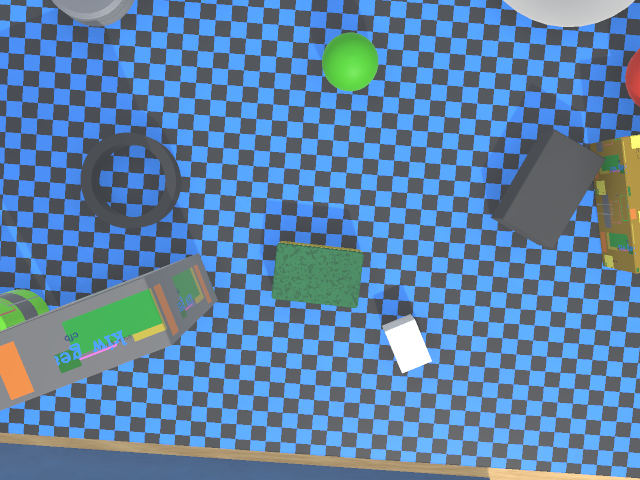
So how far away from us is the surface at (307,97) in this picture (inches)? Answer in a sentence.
The surface at (307,97) sits about 25.6 inches away.
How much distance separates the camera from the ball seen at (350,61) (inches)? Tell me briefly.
Estimated at 23.3 inches.
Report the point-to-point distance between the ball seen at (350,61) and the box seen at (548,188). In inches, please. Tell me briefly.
Close to 9.1 inches.
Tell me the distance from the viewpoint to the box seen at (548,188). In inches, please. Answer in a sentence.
It's roughly 24.1 inches from the lens.
